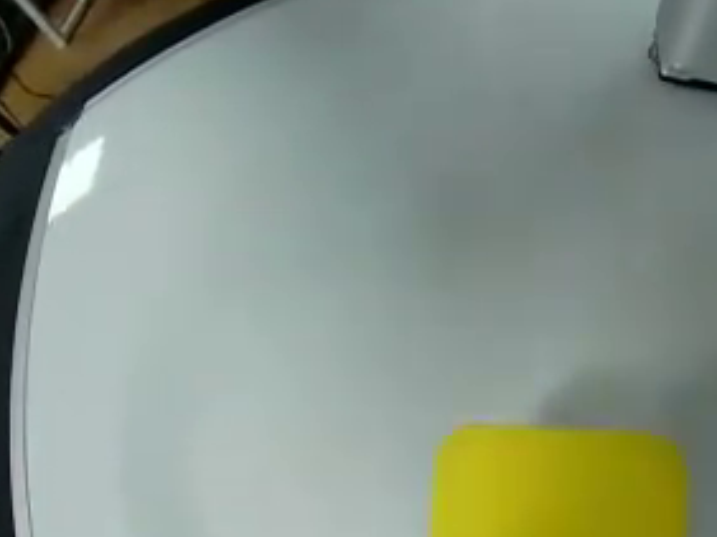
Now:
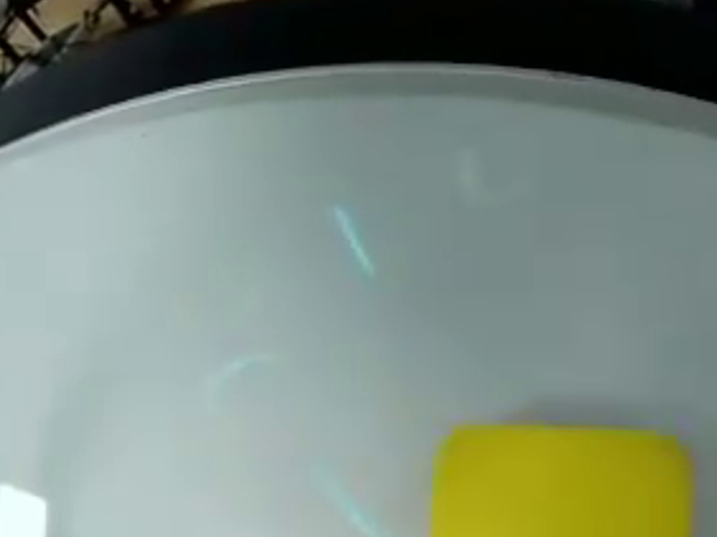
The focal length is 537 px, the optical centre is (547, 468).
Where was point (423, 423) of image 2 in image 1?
[536, 20]
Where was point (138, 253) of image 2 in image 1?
[315, 37]
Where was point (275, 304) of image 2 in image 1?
[432, 15]
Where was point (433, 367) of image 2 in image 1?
[529, 7]
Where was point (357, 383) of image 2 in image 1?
[495, 19]
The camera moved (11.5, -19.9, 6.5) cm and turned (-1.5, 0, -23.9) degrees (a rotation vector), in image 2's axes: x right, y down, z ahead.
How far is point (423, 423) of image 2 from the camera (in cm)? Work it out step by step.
In image 1: (536, 20)
Lens distortion: too large to triangulate
Depth by eye: about 12.6 cm
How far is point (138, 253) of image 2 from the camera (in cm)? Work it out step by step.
In image 1: (315, 37)
Lens distortion: too large to triangulate
Depth by eye: about 12.8 cm
